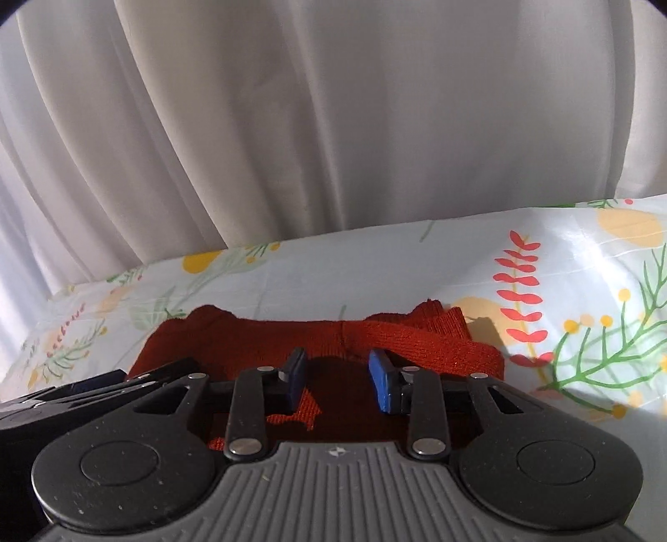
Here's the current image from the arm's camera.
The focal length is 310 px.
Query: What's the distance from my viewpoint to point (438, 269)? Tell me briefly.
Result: Close to 0.218 m.
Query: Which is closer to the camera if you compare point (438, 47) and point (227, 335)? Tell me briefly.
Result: Point (227, 335) is closer.
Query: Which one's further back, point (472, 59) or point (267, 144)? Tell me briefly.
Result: My answer is point (267, 144).
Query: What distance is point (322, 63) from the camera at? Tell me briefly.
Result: Approximately 0.225 m.
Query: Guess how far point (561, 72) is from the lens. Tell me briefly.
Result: Depth: 0.182 m.
